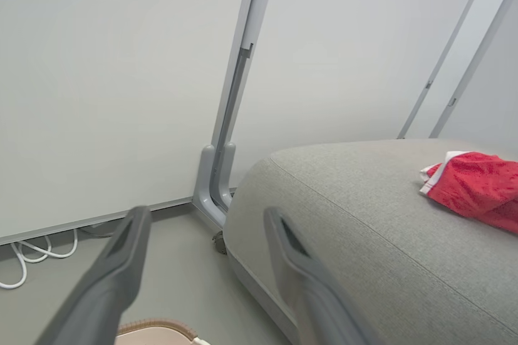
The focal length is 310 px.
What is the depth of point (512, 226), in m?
0.42
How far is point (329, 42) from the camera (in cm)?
87.1
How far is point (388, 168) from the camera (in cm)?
56.9
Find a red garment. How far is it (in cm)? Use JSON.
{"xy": [500, 193], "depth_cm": 40.5}
